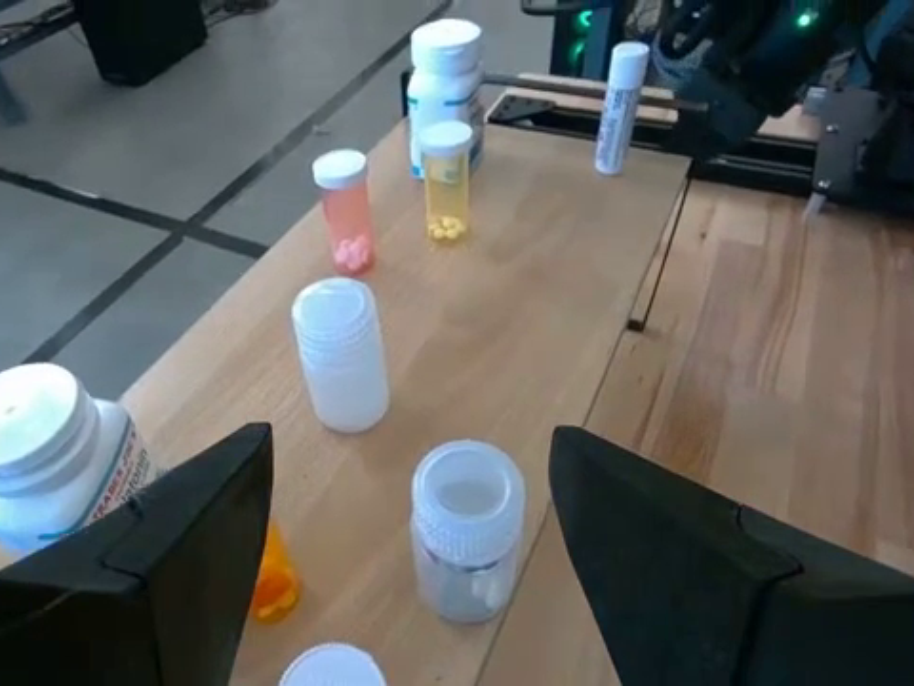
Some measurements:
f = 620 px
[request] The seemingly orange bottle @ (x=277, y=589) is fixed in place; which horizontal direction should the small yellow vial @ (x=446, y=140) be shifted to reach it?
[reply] Left
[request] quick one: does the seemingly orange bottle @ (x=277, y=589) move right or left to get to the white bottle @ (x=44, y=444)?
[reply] Left
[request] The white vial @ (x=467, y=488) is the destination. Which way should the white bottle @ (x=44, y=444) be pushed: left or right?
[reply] Right
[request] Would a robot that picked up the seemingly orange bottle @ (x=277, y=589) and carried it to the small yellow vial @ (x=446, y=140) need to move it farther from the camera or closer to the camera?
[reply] Farther
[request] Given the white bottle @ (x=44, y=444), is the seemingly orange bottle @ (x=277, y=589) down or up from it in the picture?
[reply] Down
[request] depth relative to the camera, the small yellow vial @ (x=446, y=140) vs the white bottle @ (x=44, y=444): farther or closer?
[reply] Farther
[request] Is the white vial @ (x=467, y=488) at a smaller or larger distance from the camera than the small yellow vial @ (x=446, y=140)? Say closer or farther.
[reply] Closer
